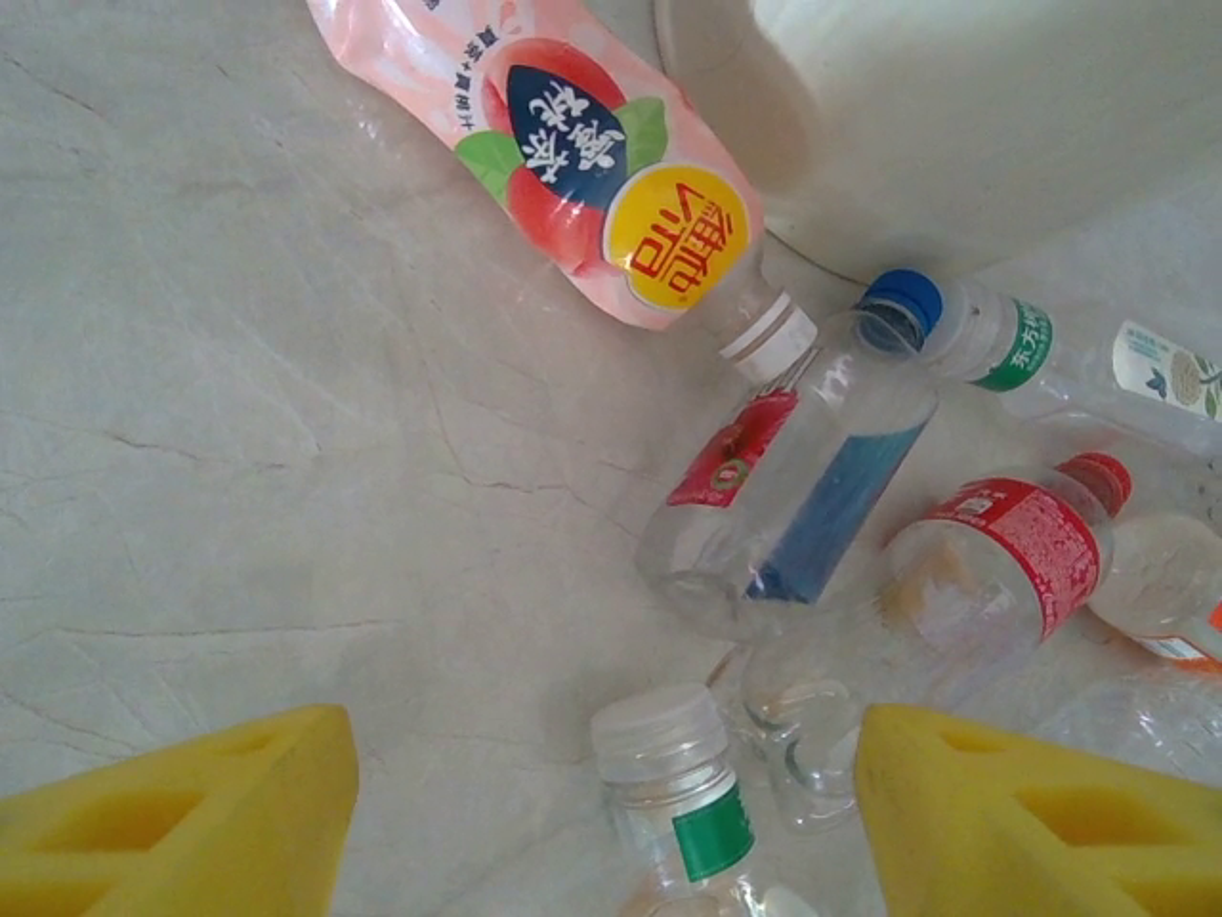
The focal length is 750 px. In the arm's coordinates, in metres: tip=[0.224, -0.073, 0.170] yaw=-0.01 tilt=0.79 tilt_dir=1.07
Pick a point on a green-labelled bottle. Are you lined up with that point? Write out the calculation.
Green-labelled bottle: pixel (673, 774)
Going straight down, the gripper lands at: (388, 679)
Gap right in the image ≈ 0.075 m
Gap up in the image ≈ -0.027 m
Image right, in the arm's axes = (cos(yaw), sin(yaw)) = (cos(-0.01), sin(-0.01)) = (1.000, -0.010)
Image up, in the arm's axes = (-sin(yaw), cos(yaw)) = (0.010, 1.000)
Move = gap right × image right + gap up × image up = 0.075 × (1.000, -0.010) + (-0.027) × (0.010, 1.000) = (0.075, -0.028) m
Target = tip + move = (0.224, -0.073) + (0.075, -0.028) = (0.299, -0.101) m
Distance to move = √(0.075² + (-0.028)²) = 0.080 m
Lined up (within 0.02 m)? 0.080 ≥ 0.02, so no
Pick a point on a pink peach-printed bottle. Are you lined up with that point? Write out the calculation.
Pink peach-printed bottle: pixel (594, 172)
Going straight down, the gripper lands at: (388, 679)
Gap right in the image ≈ 0.042 m
Gap up in the image ≈ 0.147 m
Image right, in the arm's axes = (cos(yaw), sin(yaw)) = (cos(-0.01), sin(-0.01)) = (1.000, -0.010)
Image up, in the arm's axes = (-sin(yaw), cos(yaw)) = (0.010, 1.000)
Move = gap right × image right + gap up × image up = 0.042 × (1.000, -0.010) + 0.147 × (0.010, 1.000) = (0.043, 0.147) m
Target = tip + move = (0.224, -0.073) + (0.043, 0.147) = (0.267, 0.074) m
Distance to move = √(0.043² + 0.147²) = 0.153 m
Lined up (within 0.02 m)? 0.153 ≥ 0.02, so no
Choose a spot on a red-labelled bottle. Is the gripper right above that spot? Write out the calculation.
Red-labelled bottle: pixel (1003, 554)
Going straight down, the gripper lands at: (388, 679)
Gap right in the image ≈ 0.203 m
Gap up in the image ≈ 0.038 m
Image right, in the arm's axes = (cos(yaw), sin(yaw)) = (cos(-0.01), sin(-0.01)) = (1.000, -0.010)
Image up, in the arm's axes = (-sin(yaw), cos(yaw)) = (0.010, 1.000)
Move = gap right × image right + gap up × image up = 0.203 × (1.000, -0.010) + 0.038 × (0.010, 1.000) = (0.203, 0.036) m
Target = tip + move = (0.224, -0.073) + (0.203, 0.036) = (0.427, -0.037) m
Distance to move = √(0.203² + 0.036²) = 0.206 m
Lined up (within 0.02 m)? 0.206 ≥ 0.02, so no
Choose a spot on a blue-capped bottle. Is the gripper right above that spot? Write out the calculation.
Blue-capped bottle: pixel (802, 480)
Going straight down, the gripper lands at: (388, 679)
Gap right in the image ≈ 0.121 m
Gap up in the image ≈ 0.061 m
Image right, in the arm's axes = (cos(yaw), sin(yaw)) = (cos(-0.01), sin(-0.01)) = (1.000, -0.010)
Image up, in the arm's axes = (-sin(yaw), cos(yaw)) = (0.010, 1.000)
Move = gap right × image right + gap up × image up = 0.121 × (1.000, -0.010) + 0.061 × (0.010, 1.000) = (0.122, 0.060) m
Target = tip + move = (0.224, -0.073) + (0.122, 0.060) = (0.346, -0.013) m
Distance to move = √(0.122² + 0.060²) = 0.136 m
Lined up (within 0.02 m)? 0.136 ≥ 0.02, so no
